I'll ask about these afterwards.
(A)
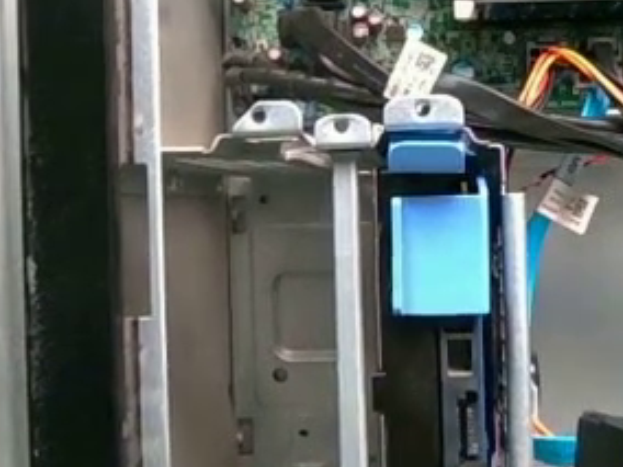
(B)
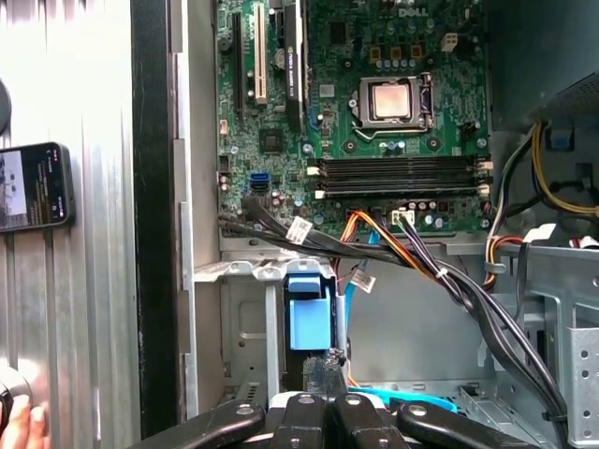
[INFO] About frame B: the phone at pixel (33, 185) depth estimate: 347 mm
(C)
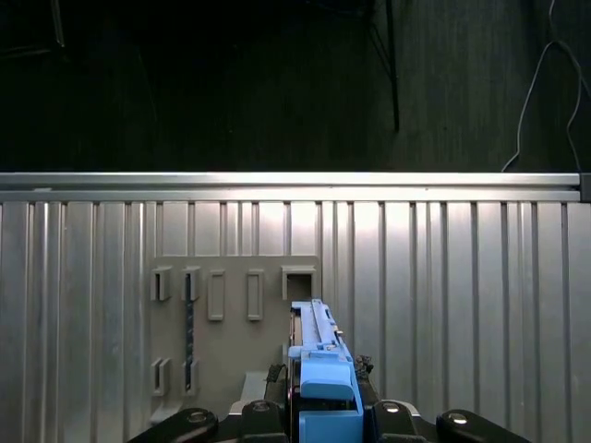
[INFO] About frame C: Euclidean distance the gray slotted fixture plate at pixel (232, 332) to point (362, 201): 225 mm
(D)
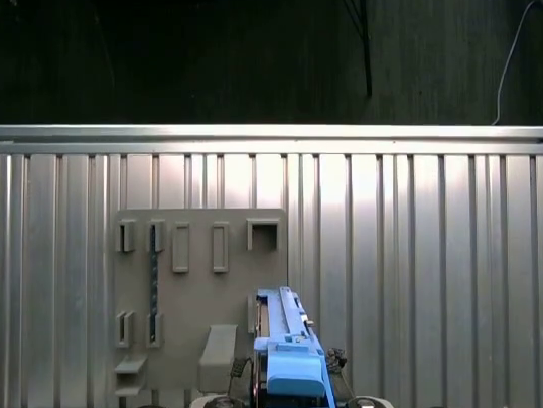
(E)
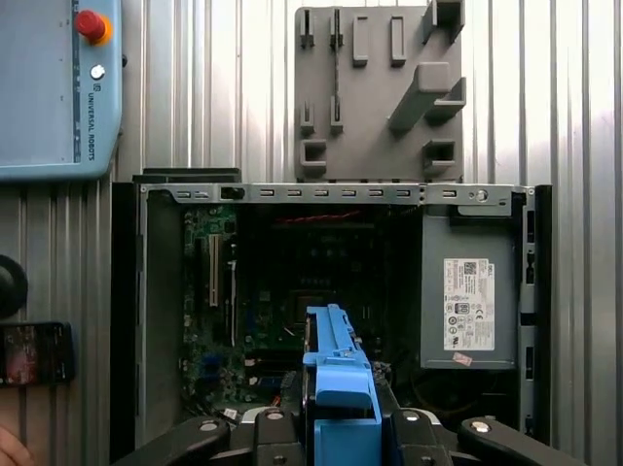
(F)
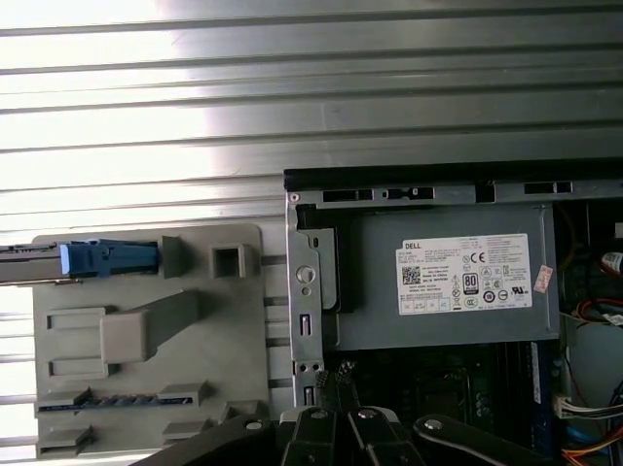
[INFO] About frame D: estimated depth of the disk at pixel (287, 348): 142 mm
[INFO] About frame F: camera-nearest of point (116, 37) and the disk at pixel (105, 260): The disk at pixel (105, 260)
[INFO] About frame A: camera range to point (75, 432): 183 mm
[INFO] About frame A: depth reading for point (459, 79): 257 mm
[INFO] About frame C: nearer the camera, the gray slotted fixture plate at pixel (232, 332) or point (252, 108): The gray slotted fixture plate at pixel (232, 332)
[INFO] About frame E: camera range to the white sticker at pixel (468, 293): 323 mm
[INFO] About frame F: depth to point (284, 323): 369 mm
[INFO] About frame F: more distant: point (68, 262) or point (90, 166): Point (90, 166)
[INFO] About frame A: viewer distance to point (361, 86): 271 mm
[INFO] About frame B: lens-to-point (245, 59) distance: 335 mm
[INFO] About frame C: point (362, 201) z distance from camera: 457 mm
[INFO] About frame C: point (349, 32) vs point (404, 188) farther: Point (349, 32)
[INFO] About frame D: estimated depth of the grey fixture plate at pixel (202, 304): 469 mm
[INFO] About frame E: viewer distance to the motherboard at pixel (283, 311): 466 mm
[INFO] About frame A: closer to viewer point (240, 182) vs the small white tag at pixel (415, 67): The small white tag at pixel (415, 67)
